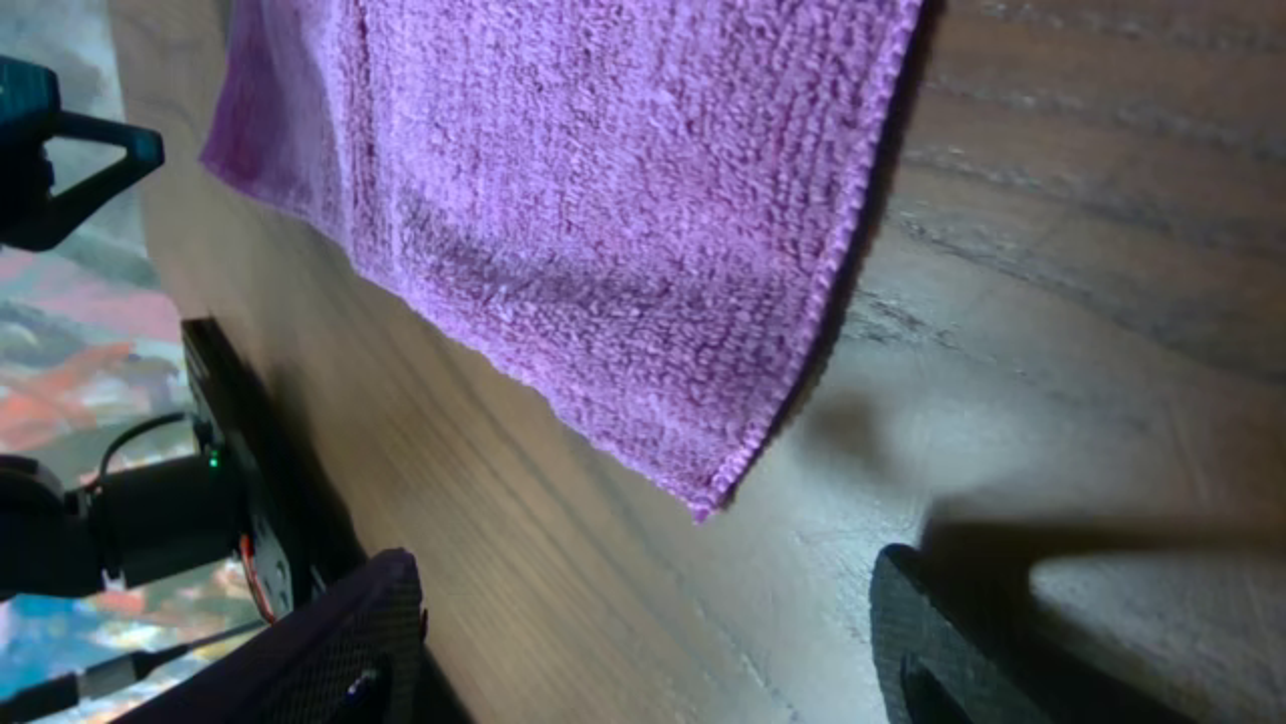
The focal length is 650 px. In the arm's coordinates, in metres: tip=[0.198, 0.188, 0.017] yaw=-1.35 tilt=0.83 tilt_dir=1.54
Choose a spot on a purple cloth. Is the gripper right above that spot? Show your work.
Purple cloth: at (577, 163)
Spot straight below the gripper: (761, 529)
Offset right in the picture ≈ -0.047 m
Offset up in the picture ≈ 0.064 m
Picture right, in the arm's axes = (cos(yaw), sin(yaw)) = (cos(-1.35), sin(-1.35)) = (0.219, -0.976)
Picture up, in the arm's axes = (-sin(yaw), cos(yaw)) = (0.976, 0.219)
Move = offset right · picture right + offset up · picture up = -0.047 · (0.219, -0.976) + 0.064 · (0.976, 0.219) = (0.052, 0.060) m
Target = tip + move = (0.198, 0.188) + (0.052, 0.060) = (0.250, 0.248) m
Length of the move = √(0.052² + 0.060²) = 0.079 m
Lined up (within 0.02 m)? 0.079 ≥ 0.02, so no
